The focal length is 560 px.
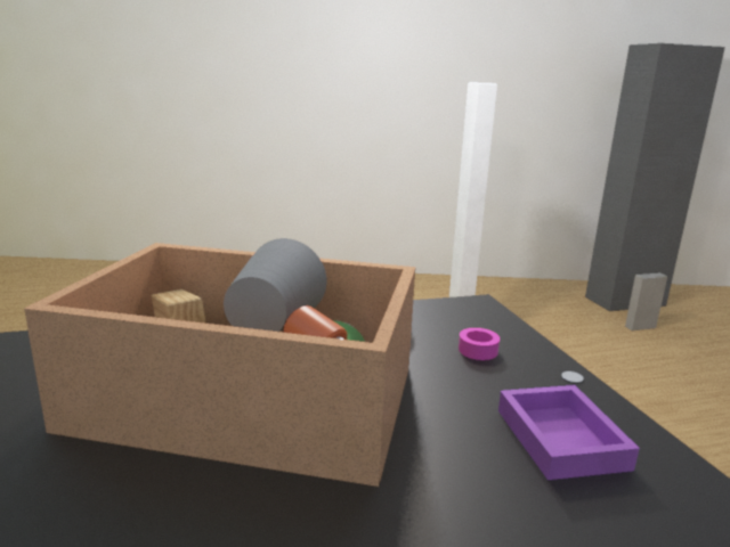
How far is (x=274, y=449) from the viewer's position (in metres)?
0.458

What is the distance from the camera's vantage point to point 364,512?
1.388ft

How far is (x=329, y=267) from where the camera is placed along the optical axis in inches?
23.74

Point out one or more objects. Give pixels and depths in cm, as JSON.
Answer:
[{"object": "tray", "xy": [566, 431], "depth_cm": 52.4}, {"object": "cup", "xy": [275, 285], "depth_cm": 49.4}]

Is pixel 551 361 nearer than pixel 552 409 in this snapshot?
No

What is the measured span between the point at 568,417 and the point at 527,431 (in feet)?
0.238

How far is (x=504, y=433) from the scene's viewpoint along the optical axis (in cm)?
52.3

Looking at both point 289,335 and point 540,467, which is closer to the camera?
point 289,335

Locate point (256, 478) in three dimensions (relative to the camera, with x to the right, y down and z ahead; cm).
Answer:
(-8.8, 16.5, 45.5)

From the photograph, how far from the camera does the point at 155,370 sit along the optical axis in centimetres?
45.6

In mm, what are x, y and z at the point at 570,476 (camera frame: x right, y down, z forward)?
(171, 169, 468)

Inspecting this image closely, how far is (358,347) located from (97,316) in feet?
0.701

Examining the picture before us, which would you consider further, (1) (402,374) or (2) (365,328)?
(2) (365,328)

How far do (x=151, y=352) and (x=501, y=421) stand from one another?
325mm

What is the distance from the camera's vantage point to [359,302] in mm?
609

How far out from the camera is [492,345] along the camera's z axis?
65.6 centimetres

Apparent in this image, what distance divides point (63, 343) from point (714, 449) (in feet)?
6.782

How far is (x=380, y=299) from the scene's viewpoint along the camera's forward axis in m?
0.603
